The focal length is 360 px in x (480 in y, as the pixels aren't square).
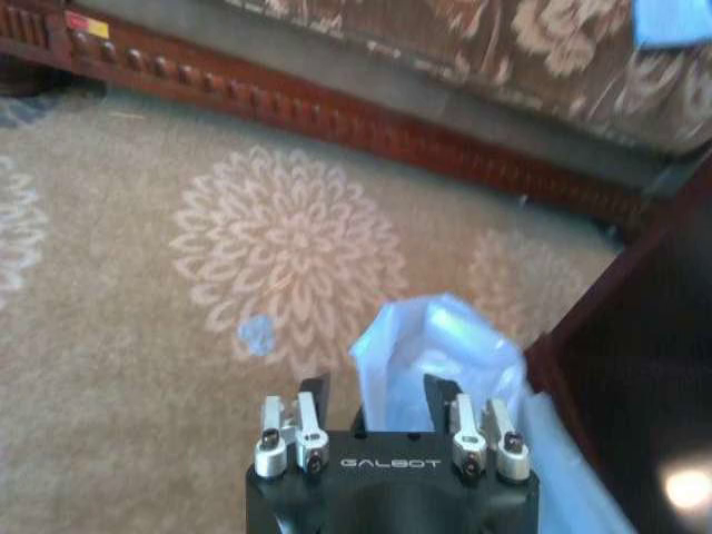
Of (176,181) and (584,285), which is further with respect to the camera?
(584,285)

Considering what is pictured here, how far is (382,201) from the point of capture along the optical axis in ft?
2.824

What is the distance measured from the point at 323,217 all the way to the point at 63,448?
498 mm

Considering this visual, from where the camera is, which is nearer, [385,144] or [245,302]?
[245,302]

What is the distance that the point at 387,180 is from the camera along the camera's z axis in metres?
0.914

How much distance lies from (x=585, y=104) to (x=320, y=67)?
1.718ft

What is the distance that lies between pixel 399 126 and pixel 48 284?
63.4cm

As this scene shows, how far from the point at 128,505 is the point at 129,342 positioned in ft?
0.539

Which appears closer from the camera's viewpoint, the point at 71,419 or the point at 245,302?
the point at 71,419

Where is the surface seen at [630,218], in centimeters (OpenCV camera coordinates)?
(80.3, -11.7, 107.6)

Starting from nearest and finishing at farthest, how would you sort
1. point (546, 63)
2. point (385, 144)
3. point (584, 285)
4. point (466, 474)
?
point (466, 474) < point (546, 63) < point (385, 144) < point (584, 285)

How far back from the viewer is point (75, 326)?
1.570 ft

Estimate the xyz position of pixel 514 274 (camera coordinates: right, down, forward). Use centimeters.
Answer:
(38.0, 0.6, 89.9)

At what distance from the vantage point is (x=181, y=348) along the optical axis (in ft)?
1.686

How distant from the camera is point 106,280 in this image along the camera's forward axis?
1.729 feet

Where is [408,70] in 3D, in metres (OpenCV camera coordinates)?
(0.093, -0.296, 0.713)

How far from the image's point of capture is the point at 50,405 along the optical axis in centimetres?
42.3

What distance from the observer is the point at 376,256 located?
0.757 metres

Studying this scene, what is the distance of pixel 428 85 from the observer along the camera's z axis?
0.737 metres

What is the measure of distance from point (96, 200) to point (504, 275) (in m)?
0.842

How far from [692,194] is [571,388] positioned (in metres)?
0.284

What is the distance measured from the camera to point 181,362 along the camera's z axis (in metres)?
0.504

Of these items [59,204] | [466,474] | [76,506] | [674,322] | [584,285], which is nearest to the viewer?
[466,474]
